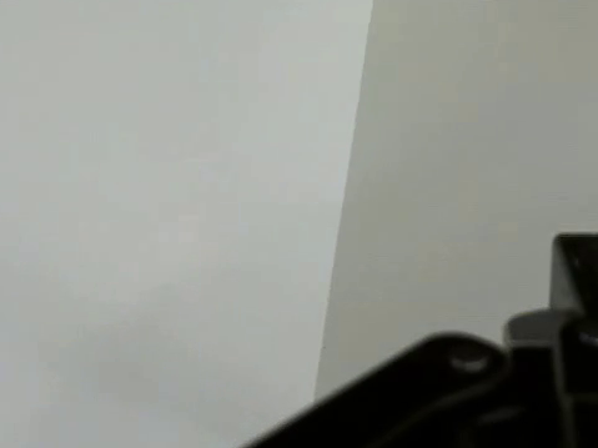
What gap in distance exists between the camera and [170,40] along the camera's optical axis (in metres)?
0.615

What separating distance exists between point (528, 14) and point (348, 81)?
17.7cm

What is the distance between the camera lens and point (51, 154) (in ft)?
1.701

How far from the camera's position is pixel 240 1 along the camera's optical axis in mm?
681

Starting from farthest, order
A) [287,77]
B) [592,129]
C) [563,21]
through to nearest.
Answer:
[287,77] > [563,21] > [592,129]

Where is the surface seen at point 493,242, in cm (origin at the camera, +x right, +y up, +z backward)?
(10.6, -1.0, -49.0)

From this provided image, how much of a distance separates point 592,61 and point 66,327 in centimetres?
32.2

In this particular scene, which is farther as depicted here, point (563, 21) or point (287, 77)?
point (287, 77)

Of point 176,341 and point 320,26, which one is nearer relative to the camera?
point 176,341

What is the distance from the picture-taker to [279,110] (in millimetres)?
658

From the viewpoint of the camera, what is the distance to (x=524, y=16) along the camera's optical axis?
0.602 m

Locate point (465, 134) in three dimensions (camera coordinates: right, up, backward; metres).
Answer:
(0.106, 0.057, -0.574)

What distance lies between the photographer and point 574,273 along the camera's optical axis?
14.6cm

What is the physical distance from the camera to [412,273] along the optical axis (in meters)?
0.536

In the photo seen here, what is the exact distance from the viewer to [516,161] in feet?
1.697

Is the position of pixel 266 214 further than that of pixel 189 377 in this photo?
Yes

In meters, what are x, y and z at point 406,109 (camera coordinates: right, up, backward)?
(0.078, 0.083, -0.654)

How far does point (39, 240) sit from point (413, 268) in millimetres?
205

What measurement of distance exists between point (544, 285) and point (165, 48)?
0.992ft

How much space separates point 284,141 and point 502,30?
6.70 inches

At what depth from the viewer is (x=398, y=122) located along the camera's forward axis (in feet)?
2.141

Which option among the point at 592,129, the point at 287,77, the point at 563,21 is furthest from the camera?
the point at 287,77

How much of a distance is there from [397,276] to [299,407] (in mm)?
98
